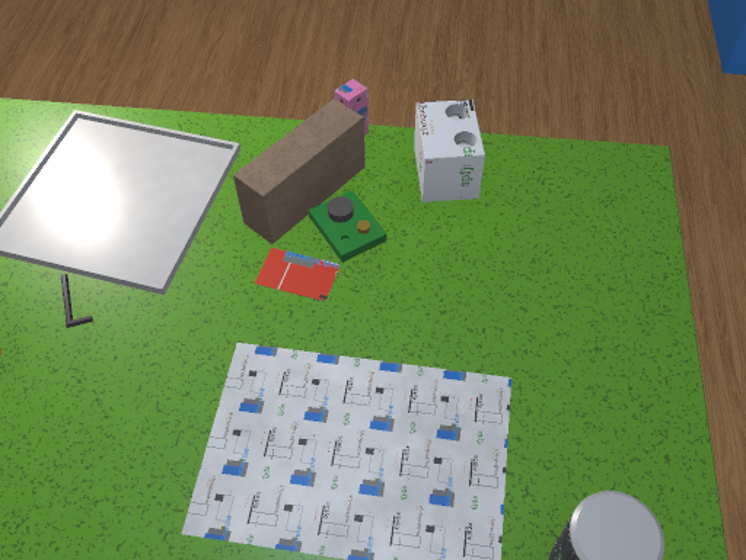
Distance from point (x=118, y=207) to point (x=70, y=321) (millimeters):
168 mm
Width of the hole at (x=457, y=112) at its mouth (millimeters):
29 mm
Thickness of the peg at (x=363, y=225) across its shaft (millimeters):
16 mm
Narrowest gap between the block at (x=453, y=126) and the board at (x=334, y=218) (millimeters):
69 mm
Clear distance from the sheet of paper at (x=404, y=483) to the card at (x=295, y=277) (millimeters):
67 mm
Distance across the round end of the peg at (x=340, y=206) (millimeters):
31 mm
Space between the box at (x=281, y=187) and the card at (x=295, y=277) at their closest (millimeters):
5 mm
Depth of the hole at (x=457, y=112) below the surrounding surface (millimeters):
20 mm
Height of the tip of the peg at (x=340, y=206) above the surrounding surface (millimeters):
12 mm
